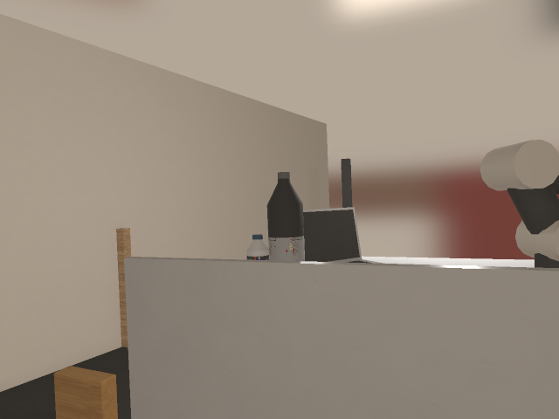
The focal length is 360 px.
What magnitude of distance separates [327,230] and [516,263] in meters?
0.65

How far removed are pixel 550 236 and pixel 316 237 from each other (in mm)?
703

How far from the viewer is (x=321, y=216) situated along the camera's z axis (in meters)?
1.30

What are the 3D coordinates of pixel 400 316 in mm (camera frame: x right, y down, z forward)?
(169, 149, 497)

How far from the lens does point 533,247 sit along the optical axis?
0.75m

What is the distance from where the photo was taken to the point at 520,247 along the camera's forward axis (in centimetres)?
78.6

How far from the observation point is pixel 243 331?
593mm

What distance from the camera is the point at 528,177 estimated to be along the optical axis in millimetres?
683

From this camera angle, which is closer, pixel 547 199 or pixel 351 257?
pixel 547 199

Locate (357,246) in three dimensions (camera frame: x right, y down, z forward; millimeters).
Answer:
(297, 141, 1356)

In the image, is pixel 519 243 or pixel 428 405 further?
pixel 519 243

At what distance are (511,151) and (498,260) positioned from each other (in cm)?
73.6

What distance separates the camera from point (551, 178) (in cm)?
68.6

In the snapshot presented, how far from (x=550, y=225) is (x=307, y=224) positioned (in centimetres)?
71.0

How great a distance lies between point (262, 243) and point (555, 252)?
2.231 feet

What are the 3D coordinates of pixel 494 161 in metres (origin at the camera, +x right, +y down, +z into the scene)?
(0.446, -0.099, 0.739)

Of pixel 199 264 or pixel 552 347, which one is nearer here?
pixel 552 347

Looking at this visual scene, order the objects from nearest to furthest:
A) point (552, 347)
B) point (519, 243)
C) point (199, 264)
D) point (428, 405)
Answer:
point (552, 347)
point (428, 405)
point (199, 264)
point (519, 243)

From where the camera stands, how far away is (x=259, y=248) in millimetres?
1025

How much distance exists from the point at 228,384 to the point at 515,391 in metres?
0.42

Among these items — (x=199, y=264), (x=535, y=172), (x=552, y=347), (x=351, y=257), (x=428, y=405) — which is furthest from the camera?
(x=351, y=257)

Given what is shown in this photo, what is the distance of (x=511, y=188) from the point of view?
73.1 cm

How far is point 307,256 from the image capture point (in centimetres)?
124.3
